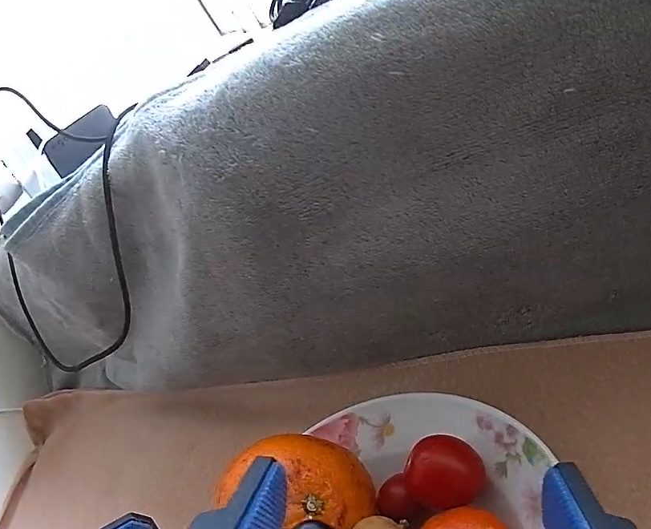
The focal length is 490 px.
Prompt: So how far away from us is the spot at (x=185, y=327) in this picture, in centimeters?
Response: 28.0

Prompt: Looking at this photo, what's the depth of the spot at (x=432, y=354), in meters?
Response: 0.251

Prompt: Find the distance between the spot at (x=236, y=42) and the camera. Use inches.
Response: 37.2

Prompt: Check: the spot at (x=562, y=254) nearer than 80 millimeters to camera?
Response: No.

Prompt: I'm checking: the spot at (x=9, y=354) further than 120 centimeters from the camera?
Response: No.

